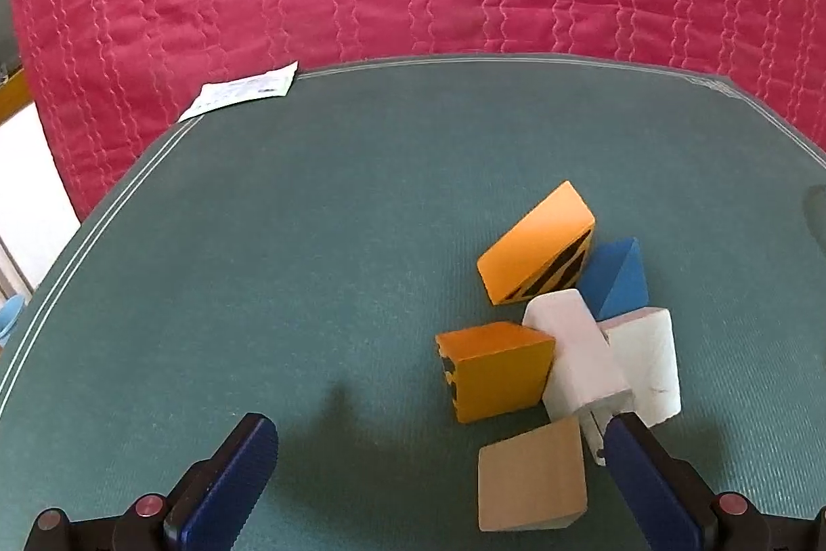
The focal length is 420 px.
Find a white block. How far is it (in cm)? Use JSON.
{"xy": [585, 384], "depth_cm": 12.0}
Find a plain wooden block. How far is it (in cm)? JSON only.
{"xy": [533, 485], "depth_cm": 11.2}
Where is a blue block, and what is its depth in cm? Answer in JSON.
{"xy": [611, 287], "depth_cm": 14.8}
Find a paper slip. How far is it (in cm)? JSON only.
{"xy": [265, 85], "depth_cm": 42.7}
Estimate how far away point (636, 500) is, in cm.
8.7
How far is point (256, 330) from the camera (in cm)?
17.7
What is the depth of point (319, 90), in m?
0.402
